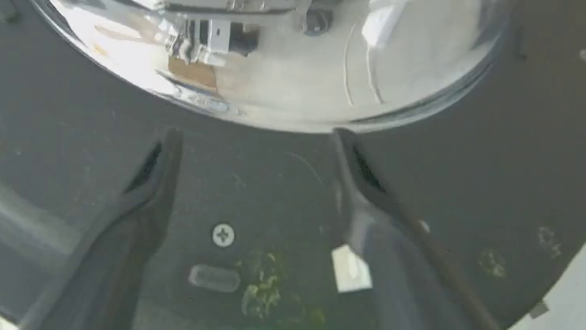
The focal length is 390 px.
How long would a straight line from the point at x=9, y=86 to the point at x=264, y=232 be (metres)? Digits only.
0.114
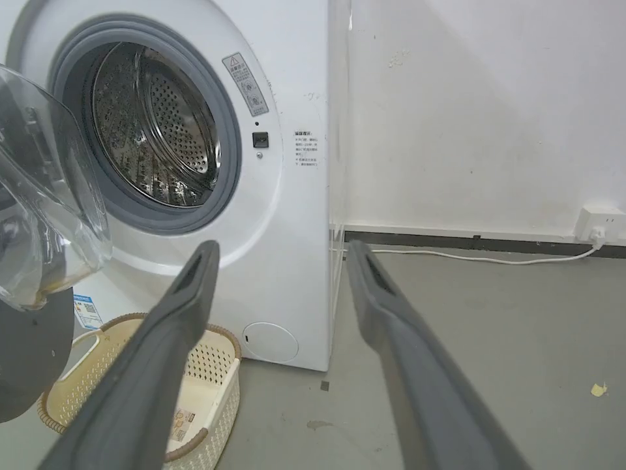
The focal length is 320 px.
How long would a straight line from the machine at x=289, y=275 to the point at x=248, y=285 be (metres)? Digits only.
0.082
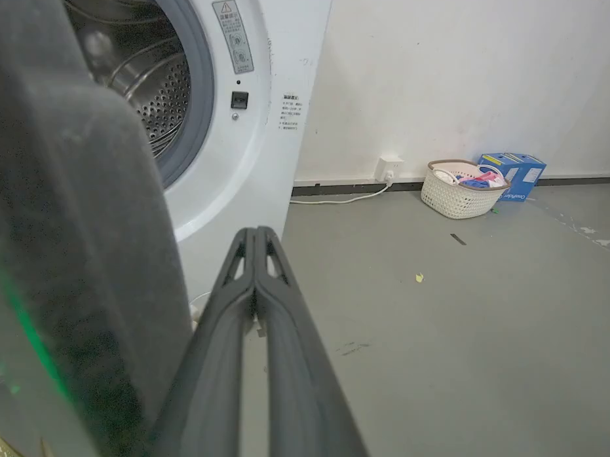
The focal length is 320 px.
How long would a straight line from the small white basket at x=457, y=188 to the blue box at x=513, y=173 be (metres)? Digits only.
0.361
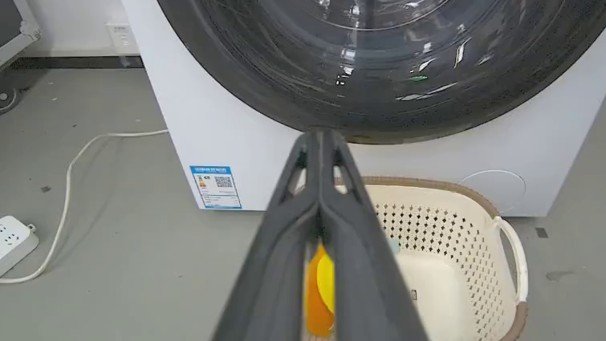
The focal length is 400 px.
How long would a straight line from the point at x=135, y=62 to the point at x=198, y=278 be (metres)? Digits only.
0.793
